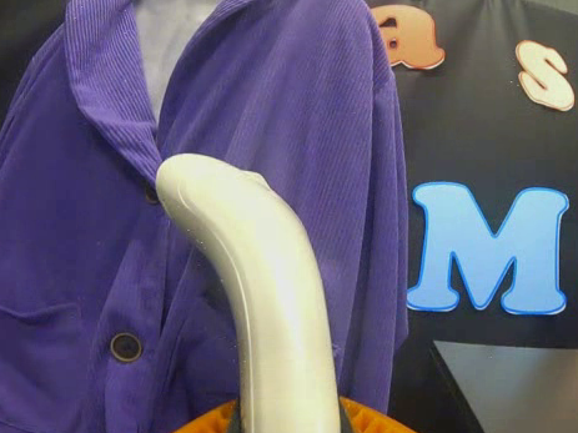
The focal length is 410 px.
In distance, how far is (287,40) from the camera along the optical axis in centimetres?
28.4

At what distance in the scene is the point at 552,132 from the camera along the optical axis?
0.780 metres

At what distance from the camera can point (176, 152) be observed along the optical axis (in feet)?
0.893

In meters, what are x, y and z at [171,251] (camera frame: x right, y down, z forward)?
(-0.075, 0.025, 0.252)

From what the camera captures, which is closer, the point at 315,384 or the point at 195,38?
the point at 315,384

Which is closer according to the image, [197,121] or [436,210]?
[197,121]

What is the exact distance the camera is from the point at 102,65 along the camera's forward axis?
28.7 cm

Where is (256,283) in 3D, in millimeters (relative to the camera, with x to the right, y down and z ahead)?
(-11, 26, 135)

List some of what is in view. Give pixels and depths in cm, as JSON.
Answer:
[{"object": "purple corduroy jacket", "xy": [100, 235], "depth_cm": 27.5}, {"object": "garment steamer", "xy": [276, 322], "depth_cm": 12.8}]

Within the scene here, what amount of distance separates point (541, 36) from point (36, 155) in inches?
45.68

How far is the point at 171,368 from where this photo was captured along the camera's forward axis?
0.754 ft

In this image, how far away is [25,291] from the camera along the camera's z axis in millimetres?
278

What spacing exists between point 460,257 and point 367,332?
551 mm

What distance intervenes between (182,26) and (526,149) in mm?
765

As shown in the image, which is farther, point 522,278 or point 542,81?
point 542,81

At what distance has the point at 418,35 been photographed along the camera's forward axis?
2.849 ft

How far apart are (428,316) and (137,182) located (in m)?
0.634

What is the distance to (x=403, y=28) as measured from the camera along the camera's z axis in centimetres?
87.7
